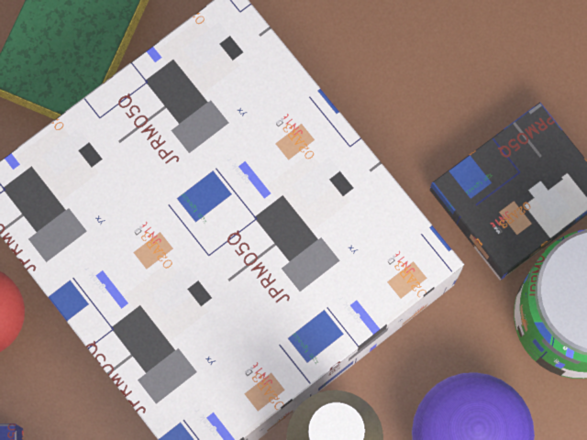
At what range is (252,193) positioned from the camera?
117.5 centimetres

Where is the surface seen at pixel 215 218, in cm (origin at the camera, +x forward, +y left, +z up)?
(117.2, 4.7, 0.1)

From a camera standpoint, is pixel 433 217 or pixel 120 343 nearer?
pixel 120 343

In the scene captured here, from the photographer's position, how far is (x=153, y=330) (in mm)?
1159

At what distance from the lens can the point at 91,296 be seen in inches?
45.79

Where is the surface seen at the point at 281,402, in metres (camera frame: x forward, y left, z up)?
(1.151, 0.007, -0.108)

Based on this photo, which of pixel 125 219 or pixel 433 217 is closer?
pixel 125 219

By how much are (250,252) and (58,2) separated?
21.8cm

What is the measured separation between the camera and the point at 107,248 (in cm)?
116.9

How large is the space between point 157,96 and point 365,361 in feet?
0.705

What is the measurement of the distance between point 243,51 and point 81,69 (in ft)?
0.379

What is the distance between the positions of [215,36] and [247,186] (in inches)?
3.78

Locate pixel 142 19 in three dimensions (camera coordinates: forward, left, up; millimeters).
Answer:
(1280, 99, 131)

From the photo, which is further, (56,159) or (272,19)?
(272,19)

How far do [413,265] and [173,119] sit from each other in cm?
17.0

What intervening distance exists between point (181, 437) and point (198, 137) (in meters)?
0.181

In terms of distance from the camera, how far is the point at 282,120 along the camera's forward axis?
118.3 centimetres

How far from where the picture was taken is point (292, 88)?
1.187m

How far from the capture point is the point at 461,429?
1155mm

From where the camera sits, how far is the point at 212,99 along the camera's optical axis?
1.186m

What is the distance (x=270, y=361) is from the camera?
45.49 inches
